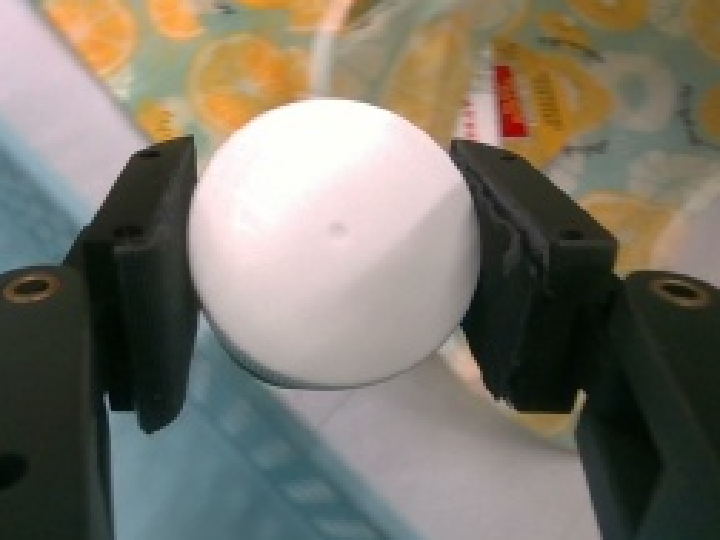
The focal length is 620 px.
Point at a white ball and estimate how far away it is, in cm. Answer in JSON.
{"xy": [335, 244], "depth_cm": 8.8}
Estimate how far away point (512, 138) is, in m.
0.254
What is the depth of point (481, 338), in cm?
9.2
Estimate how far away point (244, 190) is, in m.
0.092
